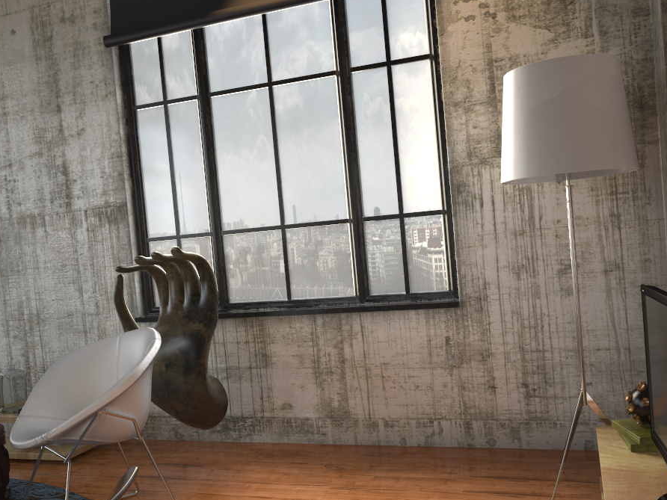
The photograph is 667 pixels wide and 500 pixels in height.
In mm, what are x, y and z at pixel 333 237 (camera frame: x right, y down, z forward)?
(-3, -90, 4722)

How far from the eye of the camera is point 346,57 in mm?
4613

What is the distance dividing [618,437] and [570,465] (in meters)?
0.73

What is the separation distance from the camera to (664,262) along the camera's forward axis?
12.8ft

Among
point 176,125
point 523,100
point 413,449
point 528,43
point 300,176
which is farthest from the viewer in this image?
point 176,125

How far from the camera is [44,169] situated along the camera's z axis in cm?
542

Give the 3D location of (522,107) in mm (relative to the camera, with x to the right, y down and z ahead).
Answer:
(953, -716, 3353)

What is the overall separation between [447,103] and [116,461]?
339 centimetres

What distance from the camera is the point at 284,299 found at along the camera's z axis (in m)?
4.87

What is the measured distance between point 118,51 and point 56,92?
2.04 feet

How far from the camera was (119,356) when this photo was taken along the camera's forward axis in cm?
388

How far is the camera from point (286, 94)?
15.7 feet

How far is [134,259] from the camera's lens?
4.36 meters

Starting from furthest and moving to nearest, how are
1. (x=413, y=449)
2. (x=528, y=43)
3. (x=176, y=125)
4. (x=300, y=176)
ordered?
(x=176, y=125)
(x=300, y=176)
(x=413, y=449)
(x=528, y=43)

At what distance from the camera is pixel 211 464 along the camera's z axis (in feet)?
14.7

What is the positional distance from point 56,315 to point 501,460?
3.67 meters

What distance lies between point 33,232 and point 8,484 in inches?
80.7

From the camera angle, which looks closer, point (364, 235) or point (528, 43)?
point (528, 43)

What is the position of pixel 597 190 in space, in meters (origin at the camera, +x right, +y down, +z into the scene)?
(1.60, -0.36, 4.02)

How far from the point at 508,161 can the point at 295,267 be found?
191cm

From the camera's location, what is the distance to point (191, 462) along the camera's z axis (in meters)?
4.56

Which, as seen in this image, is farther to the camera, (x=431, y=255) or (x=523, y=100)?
(x=431, y=255)

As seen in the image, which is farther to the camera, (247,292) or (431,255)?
(247,292)
